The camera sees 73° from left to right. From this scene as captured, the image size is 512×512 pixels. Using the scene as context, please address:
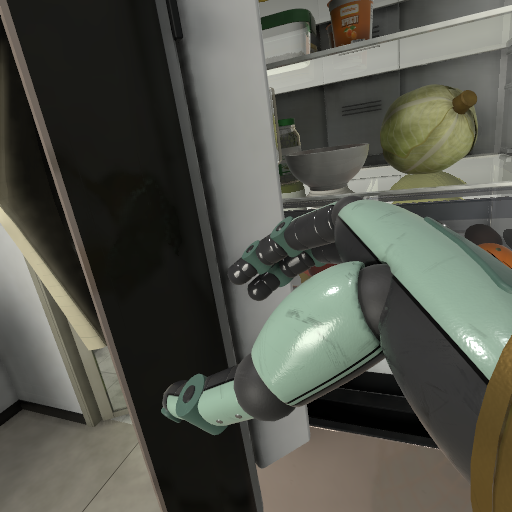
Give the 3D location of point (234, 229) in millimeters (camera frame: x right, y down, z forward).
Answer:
(-15, -18, 239)

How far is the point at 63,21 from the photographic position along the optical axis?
16.1 cm

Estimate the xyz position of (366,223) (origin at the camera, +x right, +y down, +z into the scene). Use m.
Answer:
(0.030, -0.009, 0.094)

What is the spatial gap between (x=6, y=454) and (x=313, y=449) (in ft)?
7.034

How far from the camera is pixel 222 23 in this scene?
0.206m

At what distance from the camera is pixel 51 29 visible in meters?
0.159

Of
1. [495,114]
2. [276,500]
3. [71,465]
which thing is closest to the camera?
[276,500]

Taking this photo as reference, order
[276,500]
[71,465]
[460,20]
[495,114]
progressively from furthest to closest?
[71,465]
[495,114]
[276,500]
[460,20]

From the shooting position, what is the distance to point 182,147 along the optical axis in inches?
7.83

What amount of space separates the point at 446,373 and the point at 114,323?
0.610ft

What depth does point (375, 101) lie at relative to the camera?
2.631ft

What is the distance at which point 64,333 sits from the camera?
176.5 cm

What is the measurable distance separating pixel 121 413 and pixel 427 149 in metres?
2.053

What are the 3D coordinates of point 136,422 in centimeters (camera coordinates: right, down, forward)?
(-7.7, 10.7, 22.2)

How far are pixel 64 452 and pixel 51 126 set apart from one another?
214.4 cm

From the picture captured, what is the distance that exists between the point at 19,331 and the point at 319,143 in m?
1.900

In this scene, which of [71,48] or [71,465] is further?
[71,465]

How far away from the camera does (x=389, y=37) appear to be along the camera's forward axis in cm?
45.9

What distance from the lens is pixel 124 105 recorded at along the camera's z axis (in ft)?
0.590

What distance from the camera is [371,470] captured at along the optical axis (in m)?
0.403

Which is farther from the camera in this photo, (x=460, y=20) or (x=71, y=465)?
(x=71, y=465)

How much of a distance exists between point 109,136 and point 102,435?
6.932 ft

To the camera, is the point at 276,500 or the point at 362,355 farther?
the point at 276,500
